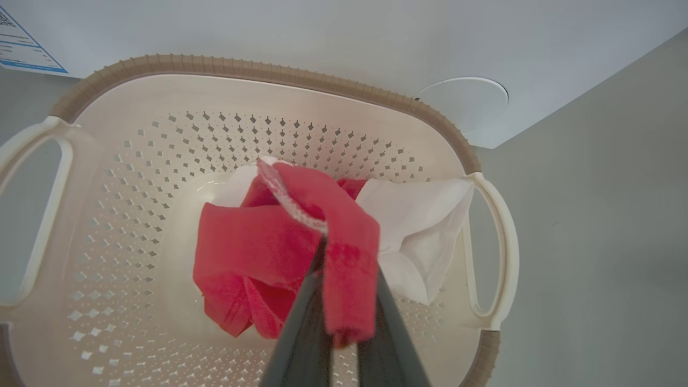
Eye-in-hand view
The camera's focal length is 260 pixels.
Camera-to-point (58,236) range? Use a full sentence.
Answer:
The distance between the lens and point (58,236) is 176 mm.
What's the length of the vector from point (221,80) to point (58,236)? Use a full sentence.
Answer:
The Euclidean distance from point (221,80) to point (58,236) measures 164 mm.
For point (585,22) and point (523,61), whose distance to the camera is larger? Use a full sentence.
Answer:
Measured from the camera, the farther of point (585,22) and point (523,61) is point (523,61).
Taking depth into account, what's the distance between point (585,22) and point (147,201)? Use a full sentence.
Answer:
A string stretched from point (585,22) to point (147,201) would measure 425 mm.
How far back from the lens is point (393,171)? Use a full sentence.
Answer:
The camera's distance to point (393,171) comes out to 274 mm.
